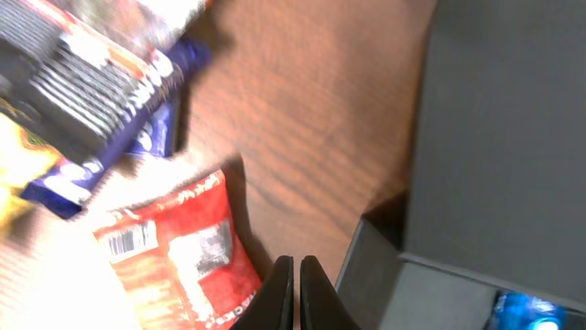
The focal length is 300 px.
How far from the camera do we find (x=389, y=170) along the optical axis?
25.1cm

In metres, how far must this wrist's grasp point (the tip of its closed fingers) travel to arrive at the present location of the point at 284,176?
0.151

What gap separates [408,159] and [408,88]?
2.29 inches

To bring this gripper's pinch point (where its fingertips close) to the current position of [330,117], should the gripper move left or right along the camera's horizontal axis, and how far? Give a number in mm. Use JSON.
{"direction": "right", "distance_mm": 29}

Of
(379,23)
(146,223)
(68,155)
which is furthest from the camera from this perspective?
(379,23)

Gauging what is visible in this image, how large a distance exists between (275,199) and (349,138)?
0.258ft

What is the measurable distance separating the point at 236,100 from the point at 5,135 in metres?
0.149

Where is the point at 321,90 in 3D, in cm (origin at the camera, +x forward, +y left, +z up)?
(23.7, -2.1, 6.0)

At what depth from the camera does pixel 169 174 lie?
236 mm

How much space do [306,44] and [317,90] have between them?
0.036 m

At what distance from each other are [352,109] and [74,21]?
196mm

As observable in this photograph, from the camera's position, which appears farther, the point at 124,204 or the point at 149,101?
the point at 124,204

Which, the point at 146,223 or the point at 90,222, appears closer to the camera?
the point at 146,223

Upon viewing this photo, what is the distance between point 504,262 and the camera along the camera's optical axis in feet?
0.606

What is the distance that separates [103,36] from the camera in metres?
0.180

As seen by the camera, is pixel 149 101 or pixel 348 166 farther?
pixel 348 166

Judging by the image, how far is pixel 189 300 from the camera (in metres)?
0.206

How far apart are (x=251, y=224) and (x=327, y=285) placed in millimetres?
182

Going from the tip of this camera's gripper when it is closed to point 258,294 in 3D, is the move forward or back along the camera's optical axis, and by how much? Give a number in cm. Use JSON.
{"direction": "back", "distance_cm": 2.8}

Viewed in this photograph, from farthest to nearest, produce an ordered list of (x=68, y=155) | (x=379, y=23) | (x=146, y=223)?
(x=379, y=23) → (x=146, y=223) → (x=68, y=155)

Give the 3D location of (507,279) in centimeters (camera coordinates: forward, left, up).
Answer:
(18.4, -13.3, -7.1)

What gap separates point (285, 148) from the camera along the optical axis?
0.241 meters

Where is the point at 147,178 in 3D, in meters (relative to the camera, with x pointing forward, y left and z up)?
(0.235, 0.117, -0.010)

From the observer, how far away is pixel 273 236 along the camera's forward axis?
251mm

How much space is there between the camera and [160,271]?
20.4 centimetres

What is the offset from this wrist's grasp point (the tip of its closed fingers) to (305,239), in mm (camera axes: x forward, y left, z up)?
(158, -9, -29)

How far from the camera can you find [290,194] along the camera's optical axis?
24.7cm
